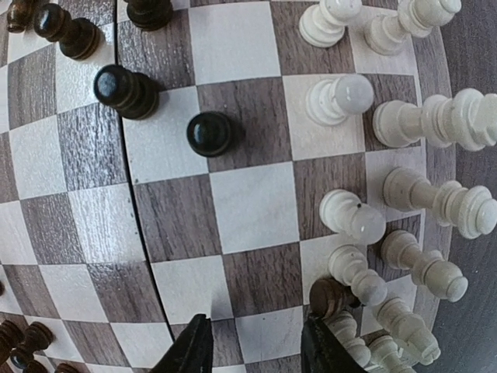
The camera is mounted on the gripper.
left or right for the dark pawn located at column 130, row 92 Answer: Left.
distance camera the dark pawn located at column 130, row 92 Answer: 6.1 cm.
